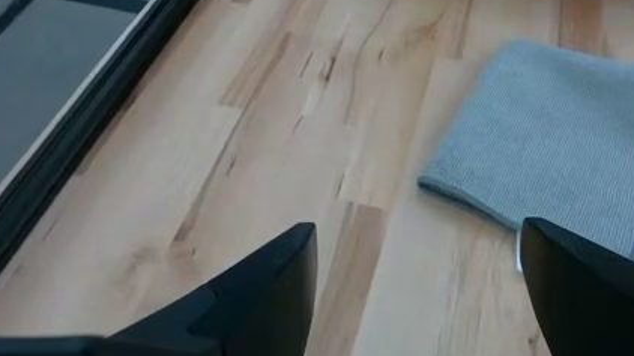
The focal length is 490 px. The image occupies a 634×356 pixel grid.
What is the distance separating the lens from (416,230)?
310mm

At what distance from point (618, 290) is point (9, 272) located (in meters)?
0.356

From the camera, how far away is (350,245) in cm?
31.1

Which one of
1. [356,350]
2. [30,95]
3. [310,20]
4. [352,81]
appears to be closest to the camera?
[356,350]

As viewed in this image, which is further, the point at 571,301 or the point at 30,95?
the point at 30,95

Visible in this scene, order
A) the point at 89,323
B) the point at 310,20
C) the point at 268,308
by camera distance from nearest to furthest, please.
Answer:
the point at 268,308 < the point at 89,323 < the point at 310,20

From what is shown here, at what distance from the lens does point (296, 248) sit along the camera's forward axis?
91 millimetres

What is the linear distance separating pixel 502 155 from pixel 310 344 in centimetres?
17.0

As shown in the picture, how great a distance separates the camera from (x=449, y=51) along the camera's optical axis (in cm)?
39.1

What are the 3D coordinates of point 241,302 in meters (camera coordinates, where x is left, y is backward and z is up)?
(0.010, -0.071, -0.017)

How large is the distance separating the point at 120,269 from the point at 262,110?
5.80 inches

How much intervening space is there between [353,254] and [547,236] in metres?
0.222

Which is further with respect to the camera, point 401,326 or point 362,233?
point 362,233

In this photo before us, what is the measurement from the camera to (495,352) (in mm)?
266

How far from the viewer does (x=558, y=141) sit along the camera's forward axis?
0.313 m

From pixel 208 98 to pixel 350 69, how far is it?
11.5 centimetres

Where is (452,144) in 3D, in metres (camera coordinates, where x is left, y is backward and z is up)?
(-0.092, -0.321, 0.022)

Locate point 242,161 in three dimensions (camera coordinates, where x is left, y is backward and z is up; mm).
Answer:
(52, -356, 12)

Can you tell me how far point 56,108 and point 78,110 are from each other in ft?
4.494

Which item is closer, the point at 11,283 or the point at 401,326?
the point at 401,326

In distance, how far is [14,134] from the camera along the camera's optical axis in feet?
5.079

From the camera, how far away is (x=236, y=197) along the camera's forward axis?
0.340m

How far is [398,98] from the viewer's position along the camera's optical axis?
14.60 inches
